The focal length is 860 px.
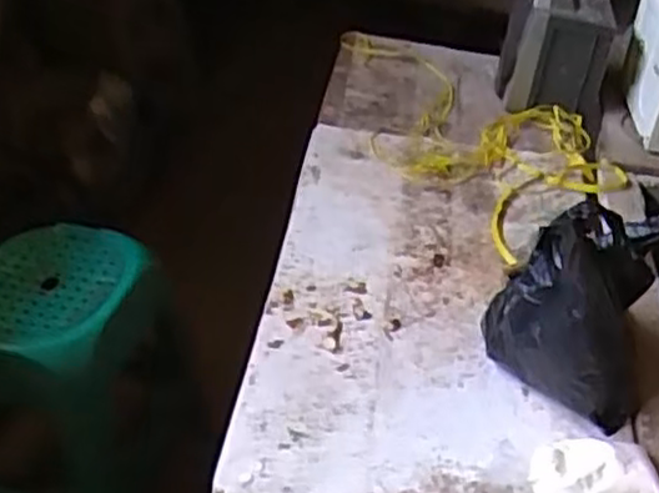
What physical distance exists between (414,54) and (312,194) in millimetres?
673

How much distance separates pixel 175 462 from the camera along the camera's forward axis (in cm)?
176.5

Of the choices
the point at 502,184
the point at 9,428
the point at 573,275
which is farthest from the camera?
the point at 9,428

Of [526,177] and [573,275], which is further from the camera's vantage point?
[526,177]

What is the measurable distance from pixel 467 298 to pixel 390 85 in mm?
704

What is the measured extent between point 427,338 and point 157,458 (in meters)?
0.744

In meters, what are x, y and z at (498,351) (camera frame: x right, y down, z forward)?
(0.242, 0.150, 1.215)

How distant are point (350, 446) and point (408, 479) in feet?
0.285

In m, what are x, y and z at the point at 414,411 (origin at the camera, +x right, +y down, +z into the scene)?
(0.117, 0.223, 1.169)

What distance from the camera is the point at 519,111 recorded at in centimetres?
184.1

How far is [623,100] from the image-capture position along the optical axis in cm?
187.2

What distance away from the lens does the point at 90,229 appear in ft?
4.936

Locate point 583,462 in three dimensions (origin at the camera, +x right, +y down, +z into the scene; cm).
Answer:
(31.6, 26.9, 104.9)

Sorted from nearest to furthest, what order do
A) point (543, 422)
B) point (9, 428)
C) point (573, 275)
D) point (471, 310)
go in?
point (573, 275)
point (543, 422)
point (471, 310)
point (9, 428)

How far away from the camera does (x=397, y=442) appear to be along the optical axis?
3.686ft

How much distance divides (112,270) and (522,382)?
679mm

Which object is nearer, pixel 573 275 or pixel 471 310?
pixel 573 275

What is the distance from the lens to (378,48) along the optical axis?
6.628 ft

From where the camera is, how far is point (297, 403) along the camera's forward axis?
45.67 inches

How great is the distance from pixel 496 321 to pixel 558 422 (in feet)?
0.551

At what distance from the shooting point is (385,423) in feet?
3.760

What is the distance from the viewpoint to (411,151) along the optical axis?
5.576 ft
